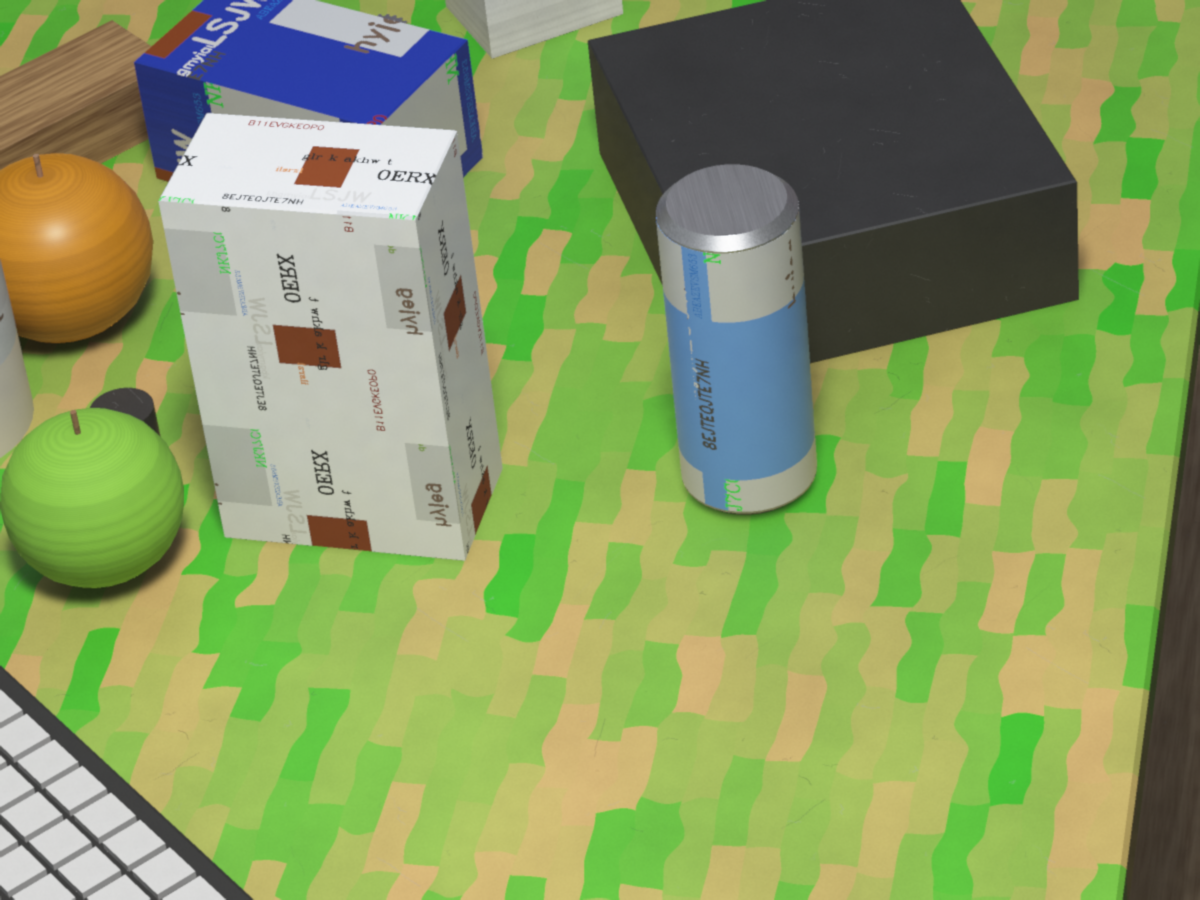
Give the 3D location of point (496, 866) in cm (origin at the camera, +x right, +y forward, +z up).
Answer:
(-3.6, 137.8, -14.7)

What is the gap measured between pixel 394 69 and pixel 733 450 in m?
0.274

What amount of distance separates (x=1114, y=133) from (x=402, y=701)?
443mm

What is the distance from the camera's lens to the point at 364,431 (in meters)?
1.475

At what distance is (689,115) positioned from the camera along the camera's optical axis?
161.9cm

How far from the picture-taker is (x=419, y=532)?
1502 mm

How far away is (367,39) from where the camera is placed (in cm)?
168.0

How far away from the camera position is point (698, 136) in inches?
63.25

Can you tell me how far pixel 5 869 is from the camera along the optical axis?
54.11 inches

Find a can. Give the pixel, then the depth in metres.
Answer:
[738, 337], 1.453 metres

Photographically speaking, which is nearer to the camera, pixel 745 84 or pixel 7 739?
pixel 7 739

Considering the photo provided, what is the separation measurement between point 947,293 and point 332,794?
34.4 centimetres

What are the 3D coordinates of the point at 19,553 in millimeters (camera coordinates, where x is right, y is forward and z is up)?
(-223, 1500, -40)

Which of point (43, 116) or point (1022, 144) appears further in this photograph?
point (43, 116)

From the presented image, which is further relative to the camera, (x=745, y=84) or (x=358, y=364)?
(x=745, y=84)

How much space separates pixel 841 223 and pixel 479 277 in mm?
176

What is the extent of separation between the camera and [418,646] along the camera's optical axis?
4.826ft

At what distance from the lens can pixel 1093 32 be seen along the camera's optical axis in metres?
1.748
